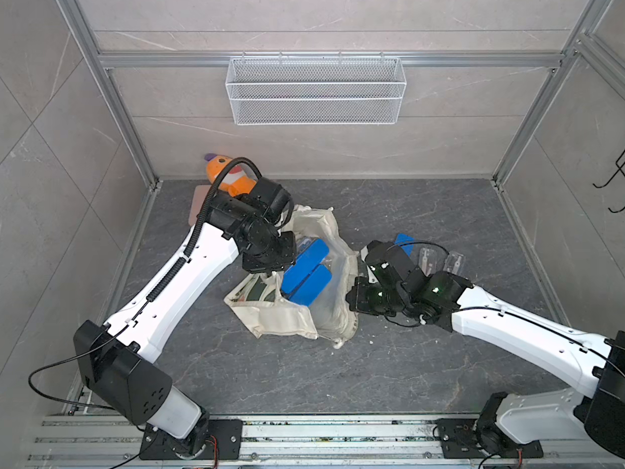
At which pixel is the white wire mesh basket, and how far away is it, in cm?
(258, 97), 95.4 cm
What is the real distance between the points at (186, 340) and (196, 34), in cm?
74.8
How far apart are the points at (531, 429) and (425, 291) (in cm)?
27.9
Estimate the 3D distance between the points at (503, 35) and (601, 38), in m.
0.210
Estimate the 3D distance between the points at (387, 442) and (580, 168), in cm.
81.3
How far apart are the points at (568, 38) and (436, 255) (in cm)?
63.4
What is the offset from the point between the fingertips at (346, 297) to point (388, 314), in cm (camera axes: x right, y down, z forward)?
7.5, 1.6, -7.5
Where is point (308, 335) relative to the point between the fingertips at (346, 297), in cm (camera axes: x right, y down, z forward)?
-8.3, 5.8, -7.5
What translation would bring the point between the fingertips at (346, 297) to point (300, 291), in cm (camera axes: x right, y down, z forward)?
-10.4, 0.9, 10.1
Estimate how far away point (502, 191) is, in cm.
127.1
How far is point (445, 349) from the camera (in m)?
0.877
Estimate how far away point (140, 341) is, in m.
0.419
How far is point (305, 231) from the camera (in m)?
0.985
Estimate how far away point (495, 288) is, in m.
0.978
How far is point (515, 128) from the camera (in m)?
1.122
